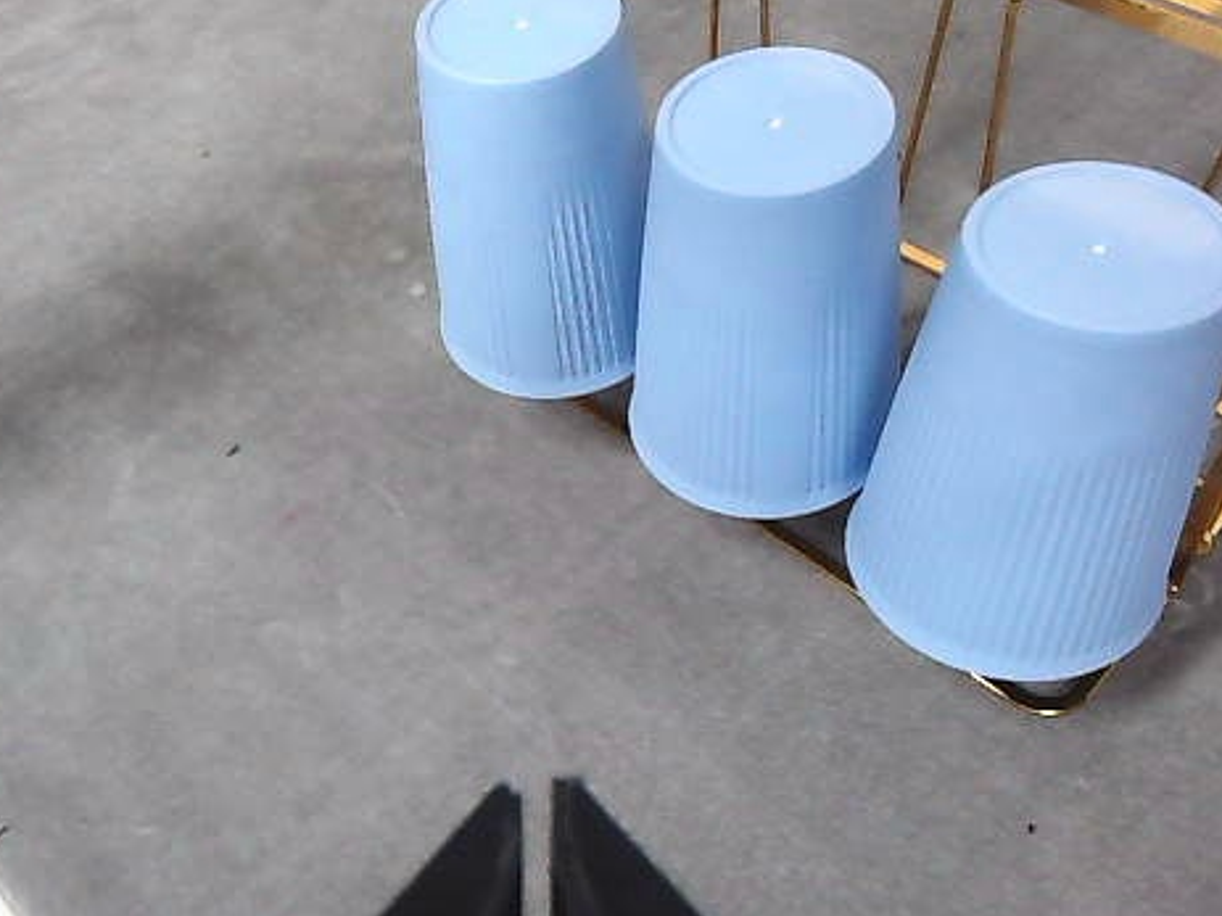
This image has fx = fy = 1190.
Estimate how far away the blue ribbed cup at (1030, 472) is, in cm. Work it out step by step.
Real size ≈ 11.4 cm
Edge pixels: (977, 672), (1114, 165)
Size in the image = √((1114 − 977)² + (672 − 165)²) = 525 px
Distance from the camera = focal length × real size ÷ size in the image = 1190 × 11.4 ÷ 525 = 25.8 cm
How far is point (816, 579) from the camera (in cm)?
37.8
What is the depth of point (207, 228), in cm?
52.3
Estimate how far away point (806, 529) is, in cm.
38.9
